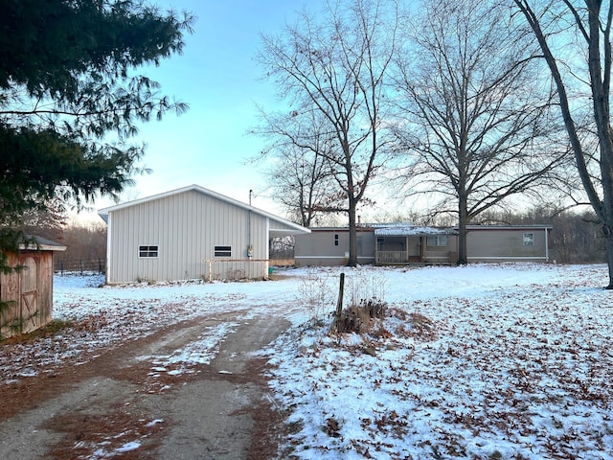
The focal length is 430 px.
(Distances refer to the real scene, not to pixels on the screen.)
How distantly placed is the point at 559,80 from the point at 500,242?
23.0m

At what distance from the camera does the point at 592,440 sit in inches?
139

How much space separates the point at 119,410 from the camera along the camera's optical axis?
4.48m

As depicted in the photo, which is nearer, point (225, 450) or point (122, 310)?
point (225, 450)

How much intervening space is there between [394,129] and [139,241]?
16394 millimetres

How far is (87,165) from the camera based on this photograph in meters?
5.85

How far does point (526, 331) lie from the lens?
7805mm

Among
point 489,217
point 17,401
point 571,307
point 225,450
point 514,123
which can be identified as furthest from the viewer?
point 489,217

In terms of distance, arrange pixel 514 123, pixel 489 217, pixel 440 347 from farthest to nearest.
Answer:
pixel 489 217
pixel 514 123
pixel 440 347

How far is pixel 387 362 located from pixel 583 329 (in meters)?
4.21

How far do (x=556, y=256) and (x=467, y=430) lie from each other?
47210mm

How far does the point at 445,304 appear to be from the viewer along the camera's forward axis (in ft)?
36.9

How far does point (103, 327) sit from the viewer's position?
9.05 metres

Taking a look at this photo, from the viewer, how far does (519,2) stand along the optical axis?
11.8 meters

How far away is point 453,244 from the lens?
3403 cm

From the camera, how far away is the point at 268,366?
20.0 ft

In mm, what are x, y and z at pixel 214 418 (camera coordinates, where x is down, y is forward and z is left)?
(1879, 4254, 923)

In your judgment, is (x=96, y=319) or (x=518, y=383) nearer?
(x=518, y=383)

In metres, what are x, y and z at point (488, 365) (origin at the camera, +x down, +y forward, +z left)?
(1.83, 5.77, -2.46)

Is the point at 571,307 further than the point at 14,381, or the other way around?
the point at 571,307

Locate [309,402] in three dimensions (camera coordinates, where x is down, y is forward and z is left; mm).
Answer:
(1855, 4598, -36)

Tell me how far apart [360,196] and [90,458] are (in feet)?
89.8

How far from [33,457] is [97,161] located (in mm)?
3964
